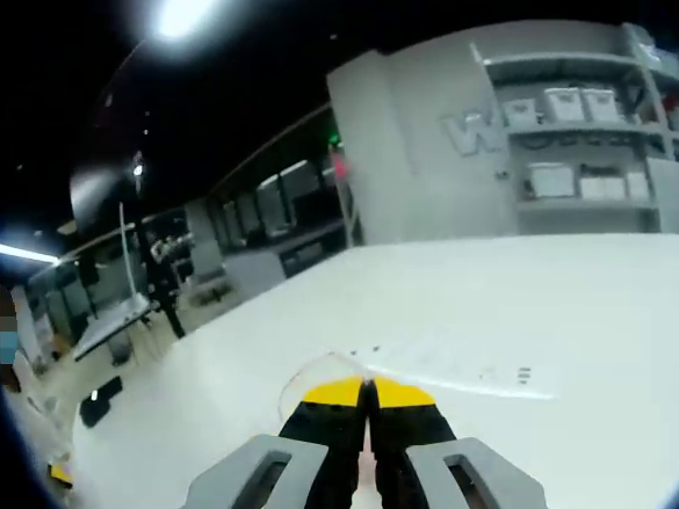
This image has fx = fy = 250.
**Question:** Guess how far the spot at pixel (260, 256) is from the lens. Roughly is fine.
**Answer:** 225 cm.

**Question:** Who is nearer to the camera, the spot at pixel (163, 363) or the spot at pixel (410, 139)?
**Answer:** The spot at pixel (163, 363).

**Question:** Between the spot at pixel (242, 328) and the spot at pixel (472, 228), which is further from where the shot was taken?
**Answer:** The spot at pixel (472, 228).

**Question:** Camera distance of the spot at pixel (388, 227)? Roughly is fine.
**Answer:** 283 cm.

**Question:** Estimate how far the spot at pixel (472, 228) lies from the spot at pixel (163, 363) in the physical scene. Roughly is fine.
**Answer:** 259 cm.

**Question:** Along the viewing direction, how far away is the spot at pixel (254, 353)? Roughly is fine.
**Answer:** 40 cm.

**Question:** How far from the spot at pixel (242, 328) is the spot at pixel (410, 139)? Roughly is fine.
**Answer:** 250 cm.

